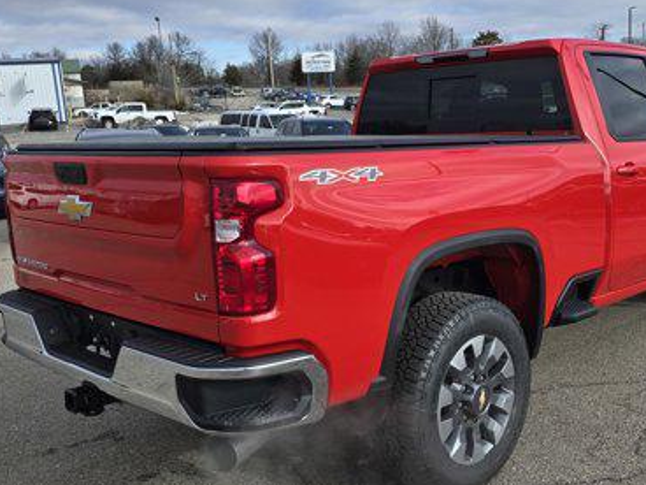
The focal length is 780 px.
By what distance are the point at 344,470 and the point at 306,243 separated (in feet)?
4.72

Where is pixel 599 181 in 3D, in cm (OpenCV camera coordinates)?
(141, -31, 386)

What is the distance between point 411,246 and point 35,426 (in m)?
2.55

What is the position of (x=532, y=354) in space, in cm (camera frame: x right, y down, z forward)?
(103, 55, 374)

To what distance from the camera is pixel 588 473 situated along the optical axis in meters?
3.46

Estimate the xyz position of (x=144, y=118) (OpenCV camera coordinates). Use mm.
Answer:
(-11439, -8000, 51371)

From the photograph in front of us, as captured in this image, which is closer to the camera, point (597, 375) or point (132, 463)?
point (132, 463)

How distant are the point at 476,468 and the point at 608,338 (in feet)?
8.33

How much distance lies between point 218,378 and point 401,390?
815mm

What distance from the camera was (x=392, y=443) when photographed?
10.1 ft

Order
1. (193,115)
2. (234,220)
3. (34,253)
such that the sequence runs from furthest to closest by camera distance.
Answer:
(193,115)
(34,253)
(234,220)

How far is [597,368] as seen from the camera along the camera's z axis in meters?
4.82

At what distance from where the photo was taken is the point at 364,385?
2935 millimetres

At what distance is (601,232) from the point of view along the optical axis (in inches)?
155

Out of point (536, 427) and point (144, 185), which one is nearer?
point (144, 185)

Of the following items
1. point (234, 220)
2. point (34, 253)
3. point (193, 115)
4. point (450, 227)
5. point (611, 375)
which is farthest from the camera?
point (193, 115)

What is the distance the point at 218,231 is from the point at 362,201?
1.78 ft

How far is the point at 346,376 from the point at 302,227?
606mm

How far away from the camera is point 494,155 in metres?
3.34

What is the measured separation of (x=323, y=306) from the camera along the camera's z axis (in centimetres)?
273

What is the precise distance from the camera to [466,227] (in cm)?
317

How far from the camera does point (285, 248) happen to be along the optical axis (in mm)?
2600
